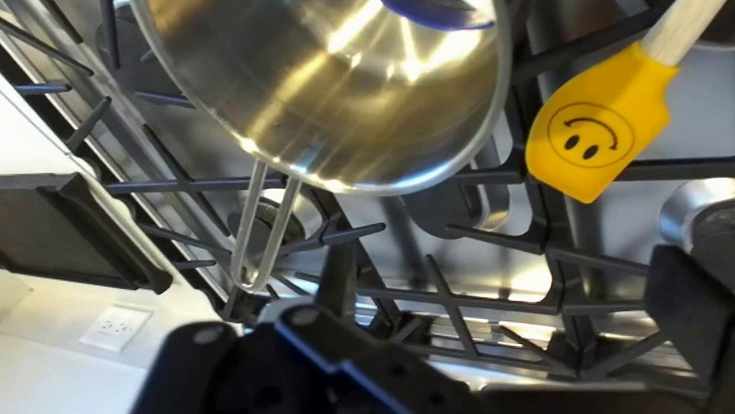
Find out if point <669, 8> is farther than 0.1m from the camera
yep
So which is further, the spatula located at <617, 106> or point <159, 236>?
point <159, 236>
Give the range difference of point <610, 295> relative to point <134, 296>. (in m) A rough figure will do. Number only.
-0.51
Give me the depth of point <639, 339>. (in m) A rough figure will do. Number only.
0.47
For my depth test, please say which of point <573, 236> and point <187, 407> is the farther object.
point <573, 236>
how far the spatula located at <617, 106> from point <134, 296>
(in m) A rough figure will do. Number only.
0.89
